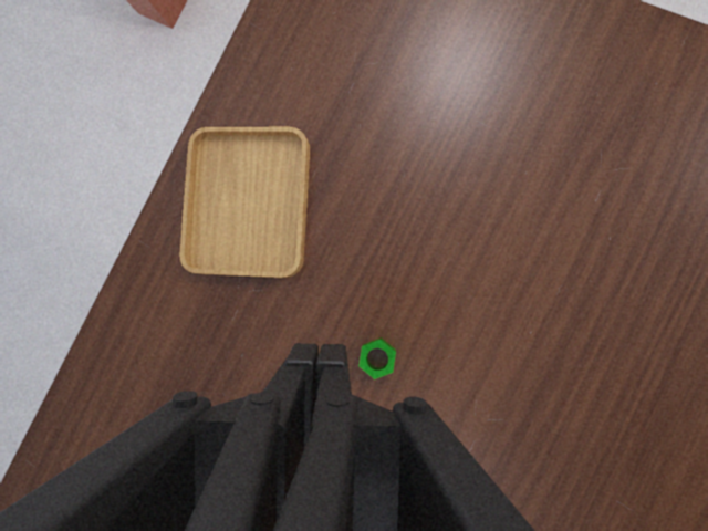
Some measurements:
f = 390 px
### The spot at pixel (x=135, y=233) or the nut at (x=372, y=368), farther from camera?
spot at pixel (x=135, y=233)

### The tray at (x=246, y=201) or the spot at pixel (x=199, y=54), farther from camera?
spot at pixel (x=199, y=54)

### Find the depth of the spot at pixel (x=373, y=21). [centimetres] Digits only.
40.5

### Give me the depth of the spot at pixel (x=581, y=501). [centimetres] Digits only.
35.0

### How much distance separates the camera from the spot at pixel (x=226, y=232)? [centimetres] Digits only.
40.4

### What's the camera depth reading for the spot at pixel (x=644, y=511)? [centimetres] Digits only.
34.3

